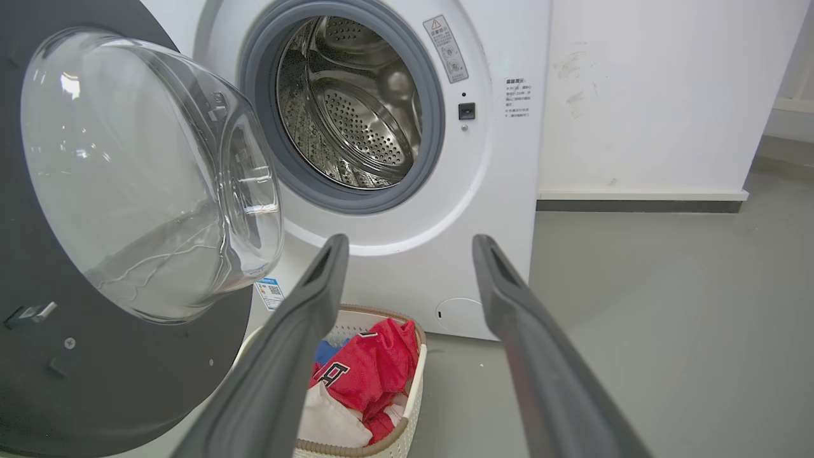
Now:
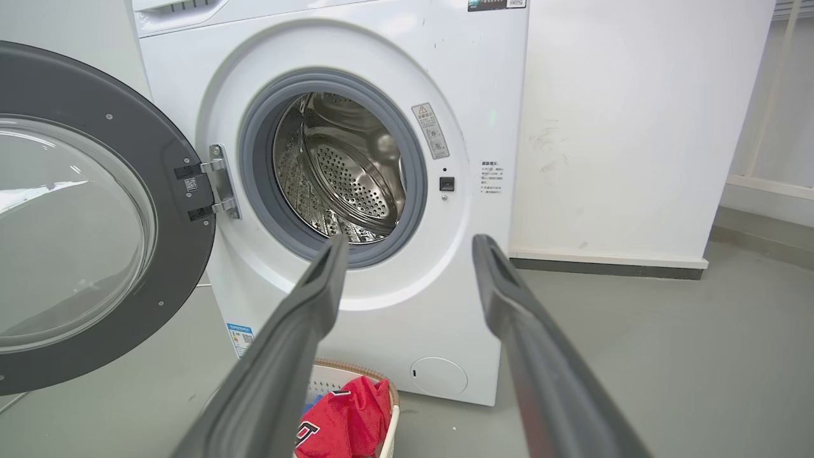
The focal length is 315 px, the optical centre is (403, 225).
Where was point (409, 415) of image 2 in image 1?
[436, 355]
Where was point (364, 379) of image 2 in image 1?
[390, 321]
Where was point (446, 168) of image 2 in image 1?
[465, 92]
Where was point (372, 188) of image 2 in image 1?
[386, 134]
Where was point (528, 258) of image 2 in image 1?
[553, 199]
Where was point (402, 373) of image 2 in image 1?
[428, 314]
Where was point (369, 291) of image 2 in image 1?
[387, 236]
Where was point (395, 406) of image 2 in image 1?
[423, 345]
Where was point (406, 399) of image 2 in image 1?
[433, 338]
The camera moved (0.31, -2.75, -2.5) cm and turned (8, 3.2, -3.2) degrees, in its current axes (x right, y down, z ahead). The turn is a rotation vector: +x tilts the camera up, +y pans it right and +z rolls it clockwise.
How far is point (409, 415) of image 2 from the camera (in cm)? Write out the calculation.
In image 1: (436, 355)
Lens distortion: small
Corrected for the turn = (436, 355) rotated by (-8, -3.2, 3.2) degrees = (411, 411)
Parallax in y = 411 − 415 = -4 px, too small to triangulate
Depth by eye ≈ 65.3 cm
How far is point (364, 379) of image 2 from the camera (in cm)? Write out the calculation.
In image 1: (390, 321)
Lens distortion: small
Corrected for the turn = (390, 321) rotated by (-8, -3.2, 3.2) degrees = (364, 371)
Parallax in y = 371 − 379 = -8 px, too small to triangulate
Depth by eye ≈ 55.9 cm
